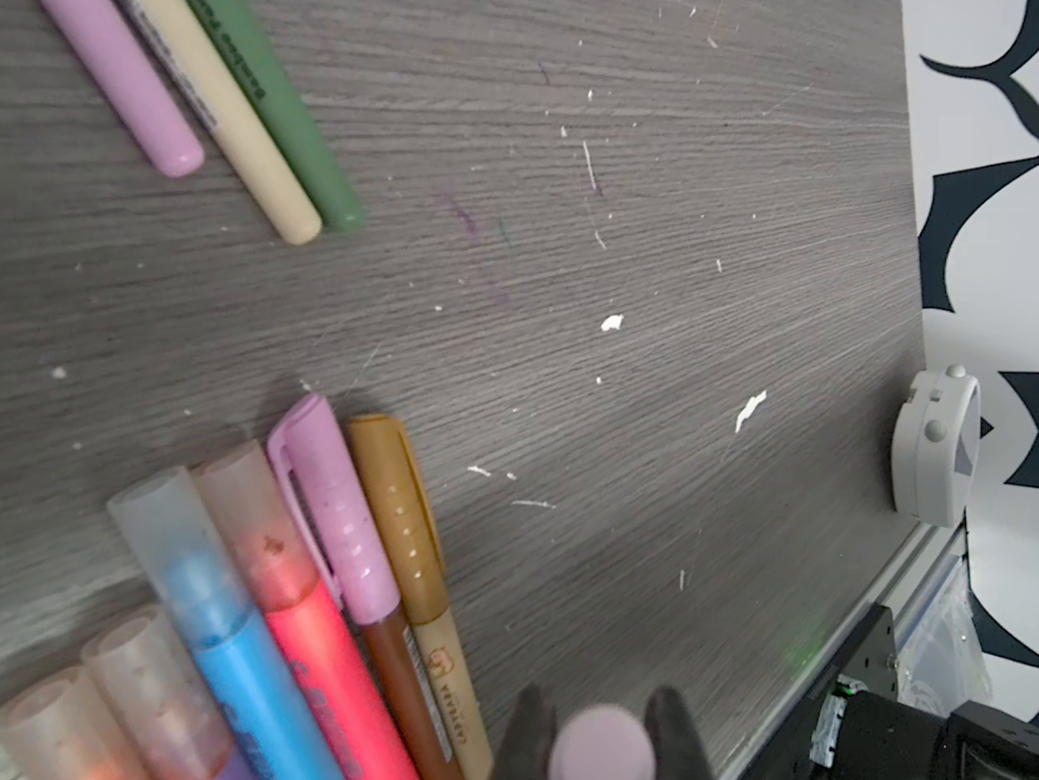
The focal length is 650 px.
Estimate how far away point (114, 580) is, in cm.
14.0
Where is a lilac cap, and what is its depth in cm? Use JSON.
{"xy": [311, 460], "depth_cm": 15.9}
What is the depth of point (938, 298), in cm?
59.0
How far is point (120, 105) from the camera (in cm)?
13.9
